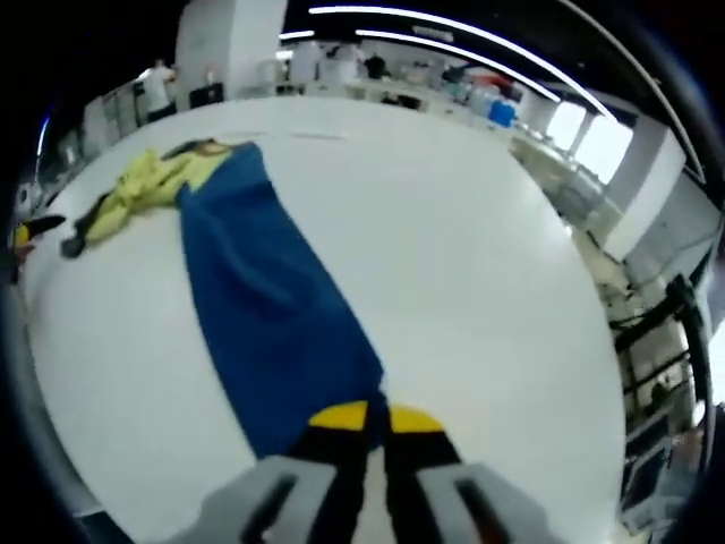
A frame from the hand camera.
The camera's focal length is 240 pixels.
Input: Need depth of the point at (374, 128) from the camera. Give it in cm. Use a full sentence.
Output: The point at (374, 128) has a depth from the camera of 44.8 centimetres.
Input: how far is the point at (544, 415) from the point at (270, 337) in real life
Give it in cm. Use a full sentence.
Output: The straight-line distance between the point at (270, 337) and the point at (544, 415) is 20.1 centimetres.
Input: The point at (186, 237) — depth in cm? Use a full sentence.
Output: The estimated depth of the point at (186, 237) from the camera is 16.2 centimetres.
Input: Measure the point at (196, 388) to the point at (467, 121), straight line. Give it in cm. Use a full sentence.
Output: Measured in 3D, the distance from the point at (196, 388) to the point at (467, 121) is 241.9 centimetres.
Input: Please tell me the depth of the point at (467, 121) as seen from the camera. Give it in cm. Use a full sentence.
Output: From the lens, the point at (467, 121) is about 162.6 centimetres away.
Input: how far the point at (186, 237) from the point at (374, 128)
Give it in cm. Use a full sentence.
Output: The point at (186, 237) and the point at (374, 128) sit about 46.4 centimetres from each other.
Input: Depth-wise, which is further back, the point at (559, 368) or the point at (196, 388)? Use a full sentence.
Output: Given the point at (559, 368) and the point at (196, 388), the farther one from the lens is the point at (559, 368).
